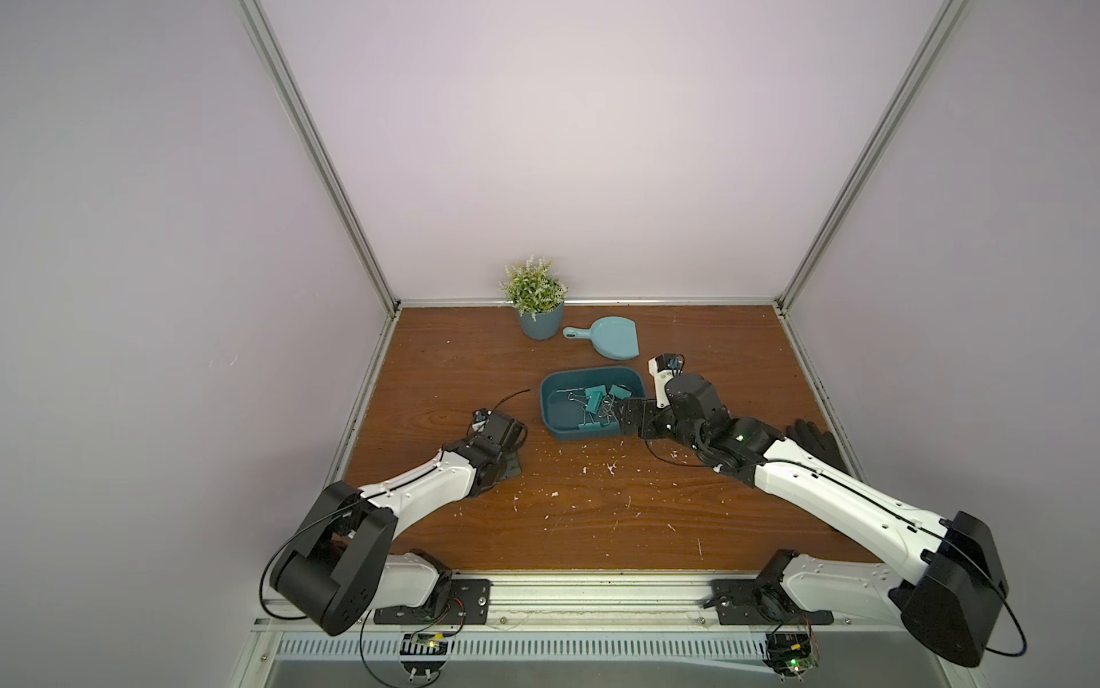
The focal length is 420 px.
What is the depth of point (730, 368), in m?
1.10
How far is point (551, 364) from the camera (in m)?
1.11
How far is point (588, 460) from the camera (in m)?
0.92
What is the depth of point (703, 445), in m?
0.58
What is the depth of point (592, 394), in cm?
101.3
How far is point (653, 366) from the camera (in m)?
0.73
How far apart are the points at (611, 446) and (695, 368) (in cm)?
32.5
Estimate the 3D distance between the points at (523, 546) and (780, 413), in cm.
66.8
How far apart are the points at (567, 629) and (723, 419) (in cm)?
46.9
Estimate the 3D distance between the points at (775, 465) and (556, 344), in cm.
70.2
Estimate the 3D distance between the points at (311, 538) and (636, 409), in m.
0.48
